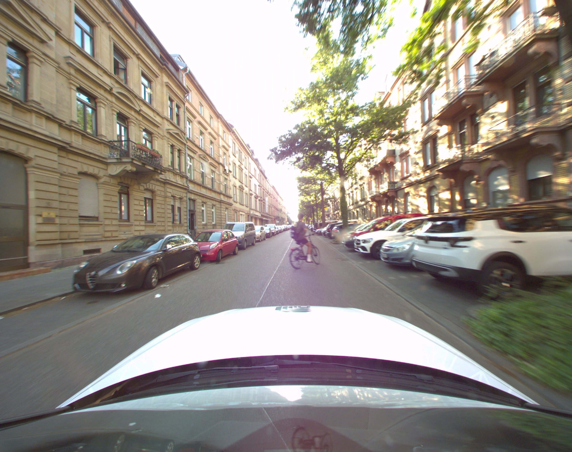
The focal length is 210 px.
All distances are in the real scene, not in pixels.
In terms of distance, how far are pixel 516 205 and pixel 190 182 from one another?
1976cm

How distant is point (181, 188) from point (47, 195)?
916 centimetres

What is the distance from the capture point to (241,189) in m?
34.8

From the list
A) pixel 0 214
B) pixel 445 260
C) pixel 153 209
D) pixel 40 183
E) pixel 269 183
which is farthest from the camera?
pixel 269 183

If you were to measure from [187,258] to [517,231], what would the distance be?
8.63 m

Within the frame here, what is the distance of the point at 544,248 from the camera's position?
12.7 ft

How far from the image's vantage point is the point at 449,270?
13.5ft

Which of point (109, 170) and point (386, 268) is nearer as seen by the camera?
point (386, 268)

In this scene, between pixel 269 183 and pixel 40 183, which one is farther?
pixel 269 183

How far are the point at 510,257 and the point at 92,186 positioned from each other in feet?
48.7

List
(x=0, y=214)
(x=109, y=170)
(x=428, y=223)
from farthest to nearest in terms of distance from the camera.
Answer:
1. (x=109, y=170)
2. (x=0, y=214)
3. (x=428, y=223)

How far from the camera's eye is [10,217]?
7259 millimetres

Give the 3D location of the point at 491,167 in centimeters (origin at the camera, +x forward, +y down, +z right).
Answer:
(1177, -309, 1106)

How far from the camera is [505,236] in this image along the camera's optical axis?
156 inches

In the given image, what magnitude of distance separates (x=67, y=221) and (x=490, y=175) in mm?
20672

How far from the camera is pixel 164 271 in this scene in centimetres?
635

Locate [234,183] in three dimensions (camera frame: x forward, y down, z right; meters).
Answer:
(31.02, -5.88, -8.11)

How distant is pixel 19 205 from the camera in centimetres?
724

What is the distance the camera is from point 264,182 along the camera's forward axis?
5781cm

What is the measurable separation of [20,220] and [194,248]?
5.84m

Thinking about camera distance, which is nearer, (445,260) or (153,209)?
(445,260)

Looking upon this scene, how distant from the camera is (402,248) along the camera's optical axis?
6632 mm

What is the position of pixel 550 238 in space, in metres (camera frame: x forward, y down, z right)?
(3.88, 0.25, 4.71)
